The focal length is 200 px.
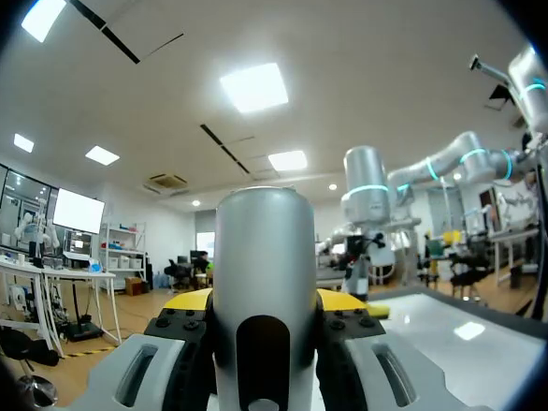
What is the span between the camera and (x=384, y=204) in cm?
39.3

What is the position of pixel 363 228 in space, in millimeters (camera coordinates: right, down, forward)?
(204, 53, 418)

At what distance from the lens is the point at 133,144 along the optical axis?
8.154 feet

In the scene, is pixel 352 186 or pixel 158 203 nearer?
pixel 352 186

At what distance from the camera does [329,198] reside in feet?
16.604

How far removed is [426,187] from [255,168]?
15.675 feet

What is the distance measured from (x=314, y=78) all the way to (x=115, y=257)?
15.774ft

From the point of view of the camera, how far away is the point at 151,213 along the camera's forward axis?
4615 millimetres

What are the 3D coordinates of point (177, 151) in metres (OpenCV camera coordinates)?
(-1.599, -0.905, 2.924)

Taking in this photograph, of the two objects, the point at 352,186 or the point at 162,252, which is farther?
the point at 162,252

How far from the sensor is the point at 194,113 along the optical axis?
2161 mm

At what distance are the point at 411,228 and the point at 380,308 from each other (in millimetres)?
1966

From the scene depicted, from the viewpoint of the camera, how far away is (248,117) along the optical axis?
7.776 ft

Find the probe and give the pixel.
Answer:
(264,274)

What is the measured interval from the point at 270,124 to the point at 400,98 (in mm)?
1809

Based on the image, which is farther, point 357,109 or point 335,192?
point 335,192

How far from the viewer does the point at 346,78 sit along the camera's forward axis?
171.9cm

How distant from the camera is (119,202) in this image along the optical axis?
3.758 meters
